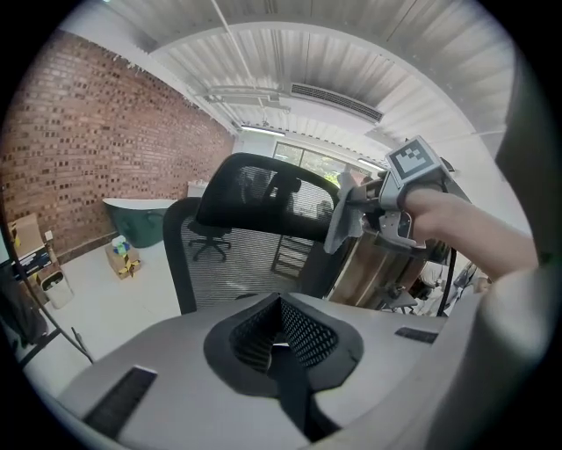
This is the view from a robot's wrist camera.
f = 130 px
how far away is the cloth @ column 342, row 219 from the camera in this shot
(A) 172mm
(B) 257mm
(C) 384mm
B
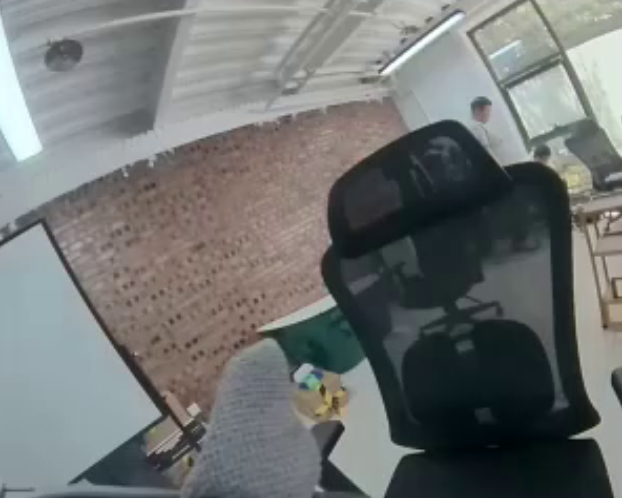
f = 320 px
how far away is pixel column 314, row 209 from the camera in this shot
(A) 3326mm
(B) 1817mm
A
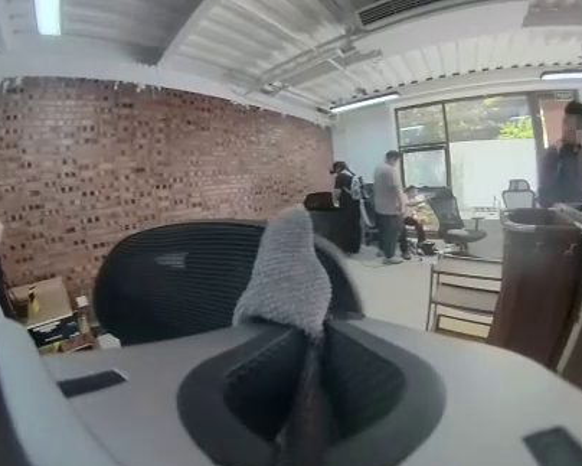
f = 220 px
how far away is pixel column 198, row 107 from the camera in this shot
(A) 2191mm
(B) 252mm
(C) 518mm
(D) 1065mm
A
